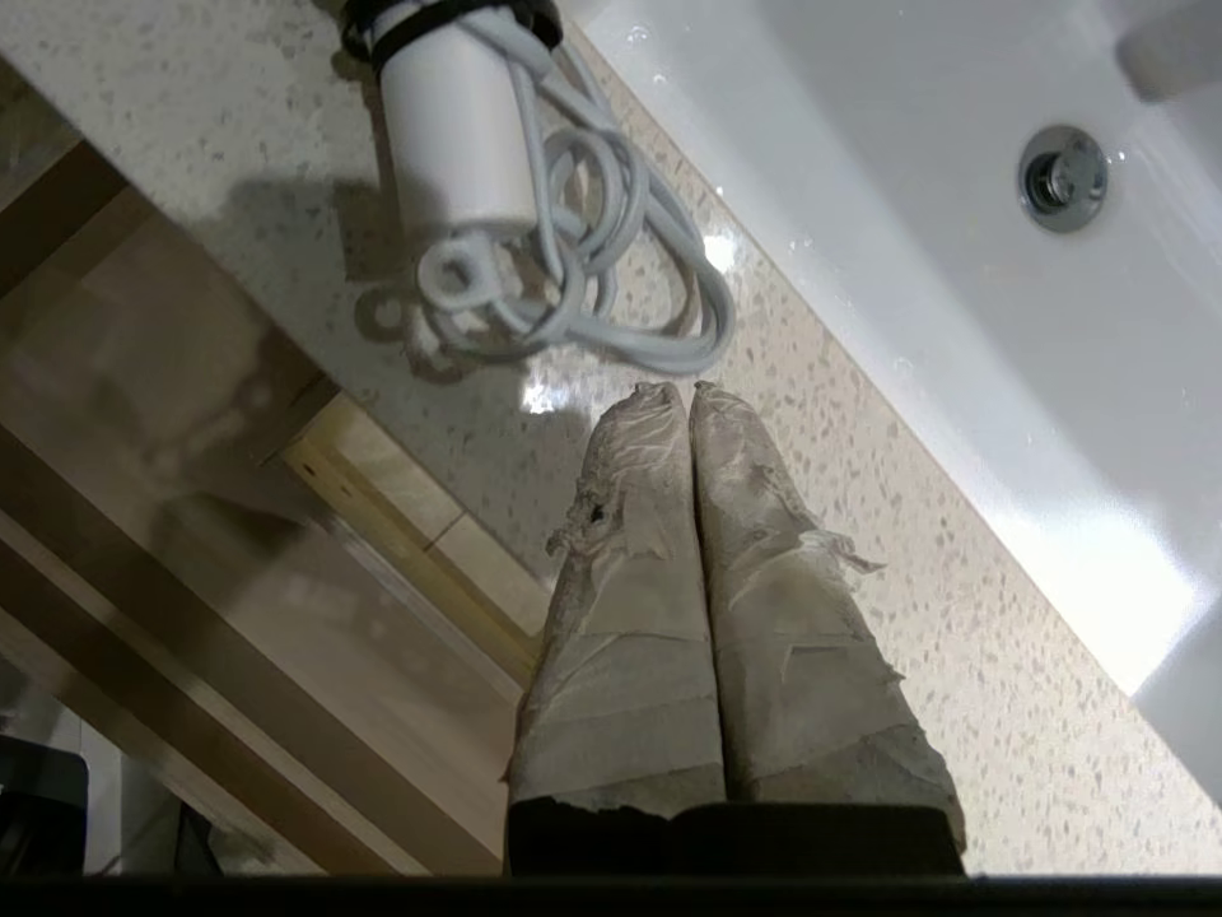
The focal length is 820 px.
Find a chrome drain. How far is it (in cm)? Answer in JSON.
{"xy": [1059, 176], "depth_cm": 47.9}
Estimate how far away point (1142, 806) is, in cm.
34.7
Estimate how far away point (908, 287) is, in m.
0.468
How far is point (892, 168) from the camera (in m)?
0.458
